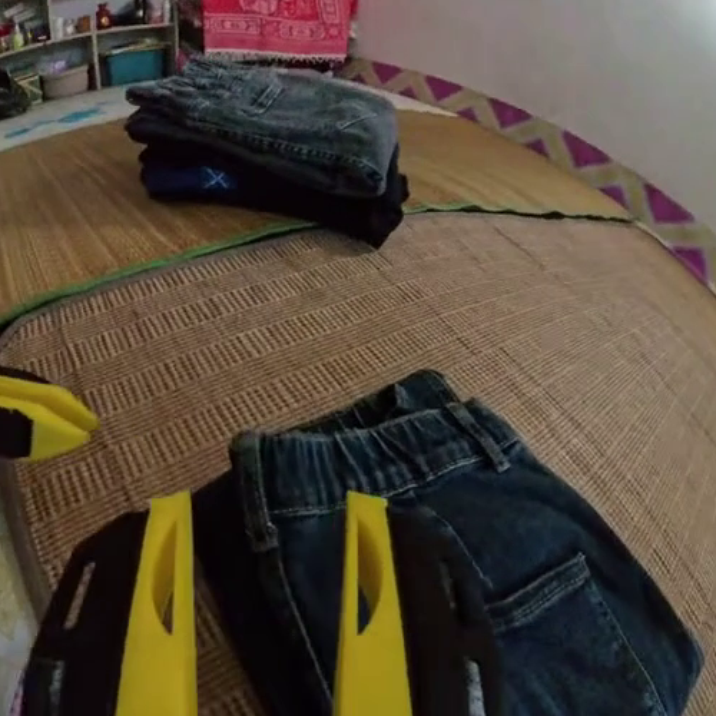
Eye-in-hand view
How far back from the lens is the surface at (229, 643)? 0.193 metres
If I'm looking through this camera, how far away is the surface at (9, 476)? 0.231 metres
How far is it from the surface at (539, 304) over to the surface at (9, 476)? 0.684 metres
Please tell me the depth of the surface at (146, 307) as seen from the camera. 0.395 metres
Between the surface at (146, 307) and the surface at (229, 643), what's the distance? 0.340 metres
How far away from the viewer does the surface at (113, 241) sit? 0.480 metres
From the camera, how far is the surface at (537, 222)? 0.920 metres
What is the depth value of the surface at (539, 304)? 0.608 metres
